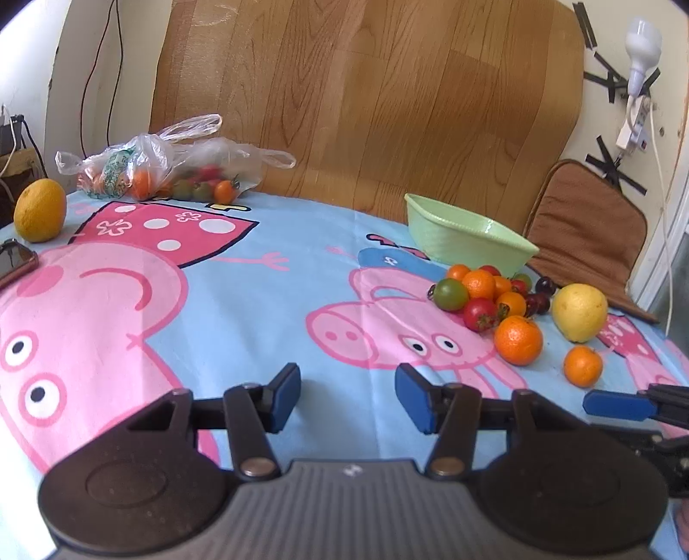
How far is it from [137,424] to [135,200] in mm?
367

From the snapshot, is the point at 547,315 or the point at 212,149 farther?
the point at 212,149

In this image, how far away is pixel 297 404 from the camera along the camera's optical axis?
152 mm

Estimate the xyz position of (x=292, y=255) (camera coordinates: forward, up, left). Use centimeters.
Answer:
(29.1, 3.8, 5.5)

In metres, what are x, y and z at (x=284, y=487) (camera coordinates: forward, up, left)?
(0.054, -0.037, 0.013)

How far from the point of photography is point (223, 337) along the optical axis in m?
0.176

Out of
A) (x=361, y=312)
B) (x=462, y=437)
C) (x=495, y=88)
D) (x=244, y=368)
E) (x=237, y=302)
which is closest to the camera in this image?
(x=462, y=437)

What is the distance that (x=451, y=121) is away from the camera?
1.479 feet

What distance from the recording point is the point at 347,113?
1.502 feet

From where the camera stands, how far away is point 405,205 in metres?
0.535

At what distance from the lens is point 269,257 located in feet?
0.906

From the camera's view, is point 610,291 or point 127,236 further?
point 610,291

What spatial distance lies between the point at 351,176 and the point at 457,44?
0.300 metres

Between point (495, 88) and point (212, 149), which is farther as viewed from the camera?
point (495, 88)

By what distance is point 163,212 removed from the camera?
1.023 feet

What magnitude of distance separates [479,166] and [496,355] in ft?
1.315

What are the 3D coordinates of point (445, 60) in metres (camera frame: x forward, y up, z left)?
(0.391, 0.376, -0.147)

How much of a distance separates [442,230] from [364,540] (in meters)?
0.344

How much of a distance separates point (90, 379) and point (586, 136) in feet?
2.525

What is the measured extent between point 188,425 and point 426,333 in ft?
0.624

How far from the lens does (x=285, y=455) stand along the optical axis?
126 millimetres

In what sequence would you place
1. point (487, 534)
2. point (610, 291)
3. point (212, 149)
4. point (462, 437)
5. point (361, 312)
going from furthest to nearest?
point (610, 291) → point (212, 149) → point (361, 312) → point (462, 437) → point (487, 534)

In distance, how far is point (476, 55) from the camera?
381 mm
